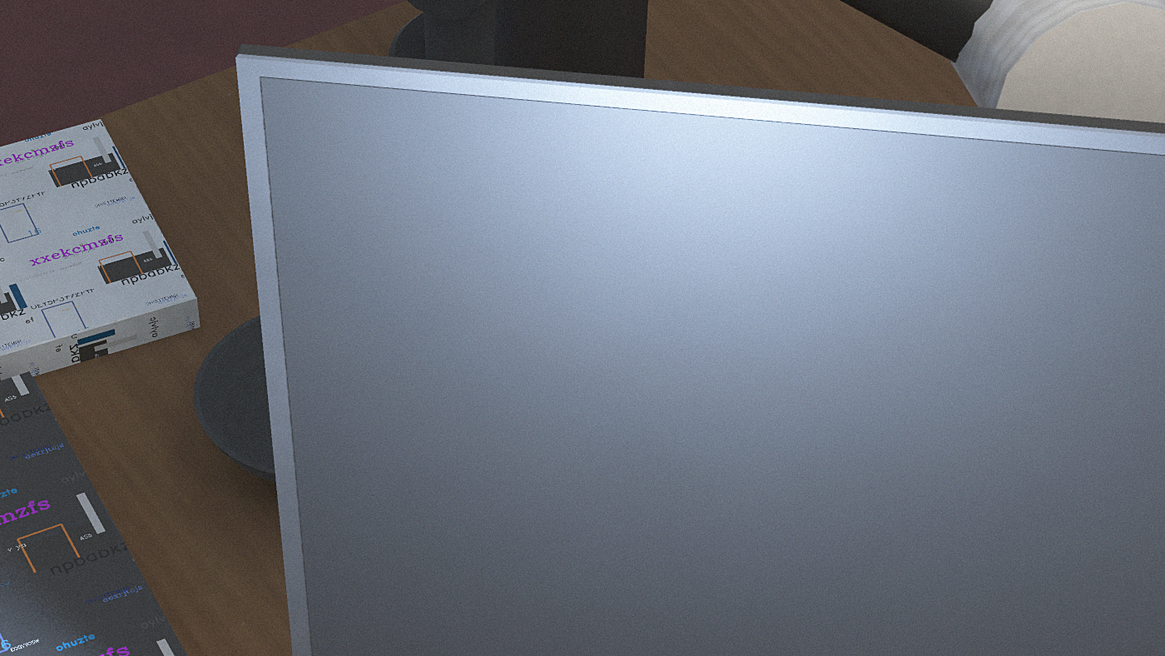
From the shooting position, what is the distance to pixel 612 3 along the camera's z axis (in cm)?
154.3

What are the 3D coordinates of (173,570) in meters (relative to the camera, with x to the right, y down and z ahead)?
(-0.203, 0.121, 1.864)

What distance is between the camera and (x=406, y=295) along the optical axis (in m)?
1.450

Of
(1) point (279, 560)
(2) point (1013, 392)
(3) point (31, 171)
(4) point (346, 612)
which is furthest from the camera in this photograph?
(3) point (31, 171)

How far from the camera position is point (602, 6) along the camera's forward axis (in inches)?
60.66

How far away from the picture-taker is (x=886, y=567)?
1513 millimetres

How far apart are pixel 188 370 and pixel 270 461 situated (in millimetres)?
87

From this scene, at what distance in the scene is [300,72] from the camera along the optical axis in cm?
138.2

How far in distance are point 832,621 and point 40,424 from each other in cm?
52.3

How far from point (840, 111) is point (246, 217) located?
75.5 centimetres

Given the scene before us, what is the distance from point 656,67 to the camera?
2150mm

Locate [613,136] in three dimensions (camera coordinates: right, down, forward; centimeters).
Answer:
(1.1, -7.0, 138.0)

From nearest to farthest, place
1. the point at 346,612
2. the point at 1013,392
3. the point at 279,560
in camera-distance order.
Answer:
the point at 1013,392, the point at 346,612, the point at 279,560

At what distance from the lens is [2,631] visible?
1792 millimetres

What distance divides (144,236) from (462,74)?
26.42 inches

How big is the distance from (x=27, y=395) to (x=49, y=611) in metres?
0.152

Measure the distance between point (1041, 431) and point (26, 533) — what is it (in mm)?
599

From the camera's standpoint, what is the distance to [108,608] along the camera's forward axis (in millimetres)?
1802

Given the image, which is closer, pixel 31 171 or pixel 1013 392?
pixel 1013 392

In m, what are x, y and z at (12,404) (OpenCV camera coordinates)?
(-0.290, 0.039, 1.906)

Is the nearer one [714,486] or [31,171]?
[714,486]

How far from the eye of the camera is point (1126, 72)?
148.1cm

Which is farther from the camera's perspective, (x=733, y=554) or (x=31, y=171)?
(x=31, y=171)
